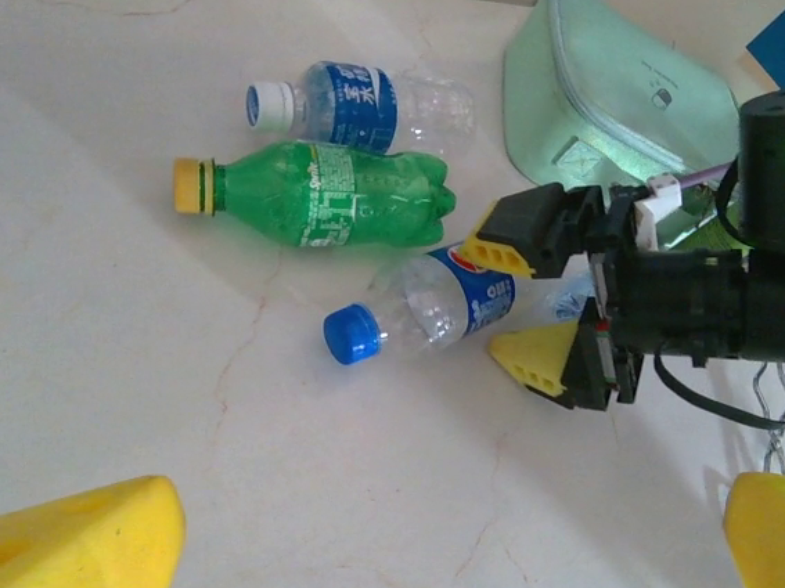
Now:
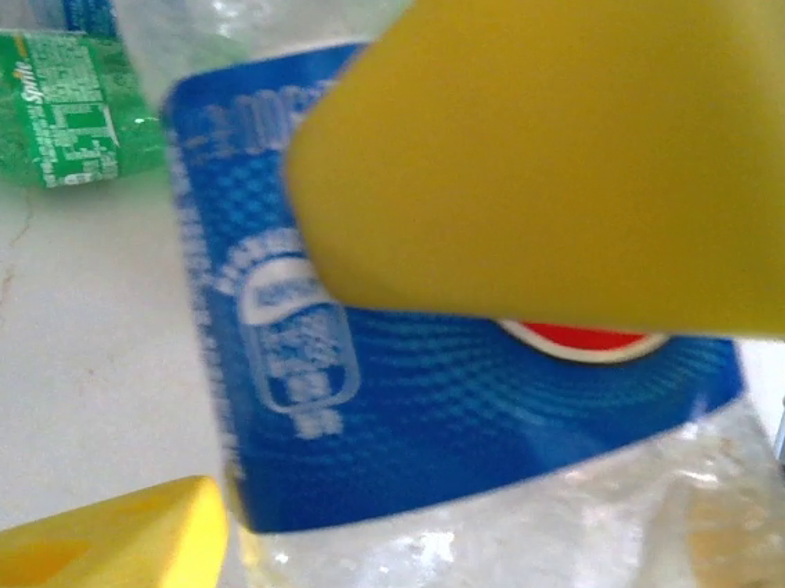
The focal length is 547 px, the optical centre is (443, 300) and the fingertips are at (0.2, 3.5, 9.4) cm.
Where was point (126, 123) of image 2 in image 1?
[363, 209]
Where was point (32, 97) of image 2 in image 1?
[314, 185]
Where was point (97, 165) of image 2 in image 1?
[336, 234]
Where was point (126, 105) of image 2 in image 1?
[367, 196]
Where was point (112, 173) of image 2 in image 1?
[342, 241]
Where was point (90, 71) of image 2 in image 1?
[350, 171]
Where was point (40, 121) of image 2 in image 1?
[315, 201]
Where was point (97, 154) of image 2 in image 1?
[339, 227]
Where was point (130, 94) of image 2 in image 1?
[371, 188]
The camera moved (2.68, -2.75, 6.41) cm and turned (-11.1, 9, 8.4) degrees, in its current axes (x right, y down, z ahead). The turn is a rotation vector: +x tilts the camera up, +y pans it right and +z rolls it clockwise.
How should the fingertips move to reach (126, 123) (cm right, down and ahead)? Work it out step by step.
Same point in image 1: (363, 209)
Lens distortion: small
Corrected for the turn = (363, 209) rotated by (11.1, -9, -8.4) degrees = (244, 110)
Parallax in x = 244 − 126 = 118 px
Pixels from centre = 244 − 443 = -199 px
Depth = (focal length × move right − pixels from centre × move ahead) ÷ parallax = (547 × 2.68 − (-199) × 6.41) ÷ 118 = (1465.96 − (-1275.59)) ÷ 118 = 2741.55 ÷ 118 = 23.2 cm
Right of the camera ≈ -13.6 cm
Down from the camera ≈ -7.7 cm
From the fingertips = (right, down, depth) − fingertips = (-13.6, -7.7, 23.2) − (0.2, 3.5, 9.4) = (-13.8, -11.2, 13.8) cm
Is that point where the fingertips would close? no
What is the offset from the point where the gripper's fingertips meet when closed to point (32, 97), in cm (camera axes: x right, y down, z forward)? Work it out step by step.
Same point in image 1: (314, 185)
Lens distortion: small
Corrected for the turn = (314, 185) rotated by (11.1, -9, -8.4) degrees = (182, 88)
Parallax in x = 182 − 32 = 150 px
Pixels from centre = 182 − 443 = -261 px
Depth = (focal length × move right − pixels from centre × move ahead) ÷ parallax = (547 × 2.68 − (-261) × 6.41) ÷ 150 = (1465.96 − (-1673.01)) ÷ 150 = 3138.97 ÷ 150 = 20.9 cm
Right of the camera ≈ -16.0 cm
Down from the camera ≈ -7.9 cm
From the fingertips = (right, down, depth) − fingertips = (-16.0, -7.9, 20.9) − (0.2, 3.5, 9.4) = (-16.2, -11.4, 11.5) cm
Is that point where the fingertips would close? no
